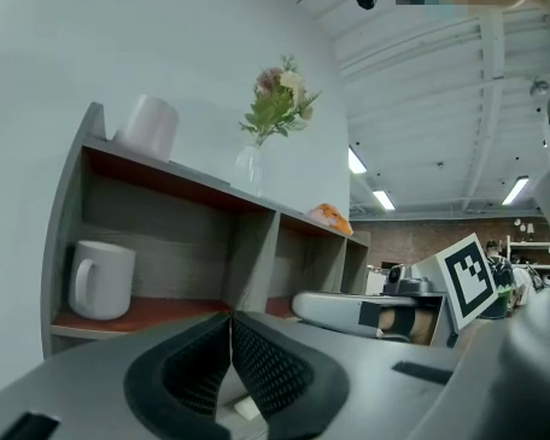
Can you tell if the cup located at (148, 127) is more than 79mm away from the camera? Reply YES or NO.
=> YES
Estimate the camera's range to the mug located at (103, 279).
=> The mug located at (103, 279) sits 150mm from the camera.
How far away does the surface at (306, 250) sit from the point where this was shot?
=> The range from the camera to the surface at (306, 250) is 620mm.
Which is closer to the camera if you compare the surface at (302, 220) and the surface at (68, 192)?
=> Out of the surface at (302, 220) and the surface at (68, 192), closest to the camera is the surface at (68, 192).
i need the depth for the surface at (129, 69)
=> Seen from the camera, the surface at (129, 69) lies at a depth of 241mm.
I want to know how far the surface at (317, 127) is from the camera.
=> The distance from the camera to the surface at (317, 127) is 743mm.
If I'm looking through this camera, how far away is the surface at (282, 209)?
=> By my estimate, the surface at (282, 209) is 346mm from the camera.
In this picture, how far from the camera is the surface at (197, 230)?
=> Measured from the camera, the surface at (197, 230) is 351mm away.
